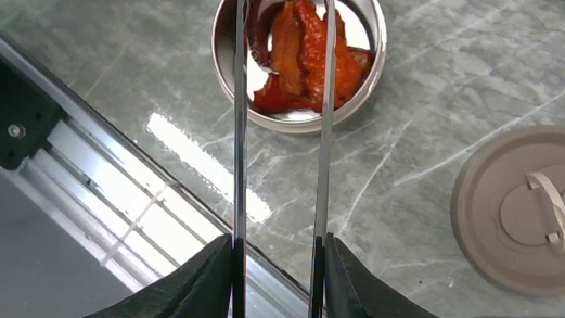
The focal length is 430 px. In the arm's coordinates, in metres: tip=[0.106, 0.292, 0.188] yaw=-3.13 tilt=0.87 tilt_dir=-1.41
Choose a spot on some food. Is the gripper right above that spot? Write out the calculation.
Food: at (295, 63)
Spot straight below the gripper: (328, 214)
Gap right in the picture: about -0.016 m
Gap up in the picture: about 0.099 m
Picture right, in the arm's axes = (cos(yaw), sin(yaw)) = (cos(-3.13), sin(-3.13)) = (-1.000, -0.012)
Picture up, in the arm's axes = (-sin(yaw), cos(yaw)) = (0.012, -1.000)
Move = gap right * picture right + gap up * picture up = -0.016 * (-1.000, -0.012) + 0.099 * (0.012, -1.000) = (0.017, -0.099) m
Target = tip + move = (0.106, 0.292) + (0.017, -0.099) = (0.123, 0.193) m
Length of the move = sqrt(0.017^2 + (-0.099)^2) = 0.100 m
Lined up (within 0.02 m)? 0.100 >= 0.02, so no
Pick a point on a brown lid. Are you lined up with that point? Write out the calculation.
Brown lid: at (540, 207)
Spot straight below the gripper: (328, 214)
Gap right in the picture: about 0.144 m
Gap up in the picture: about 0.007 m
Picture right, in the arm's axes = (cos(yaw), sin(yaw)) = (cos(-3.13), sin(-3.13)) = (-1.000, -0.012)
Picture up, in the arm's axes = (-sin(yaw), cos(yaw)) = (0.012, -1.000)
Move = gap right * picture right + gap up * picture up = 0.144 * (-1.000, -0.012) + 0.007 * (0.012, -1.000) = (-0.144, -0.009) m
Target = tip + move = (0.106, 0.292) + (-0.144, -0.009) = (-0.038, 0.283) m
Length of the move = sqrt((-0.144)^2 + (-0.009)^2) = 0.144 m
Lined up (within 0.02 m)? 0.144 >= 0.02, so no
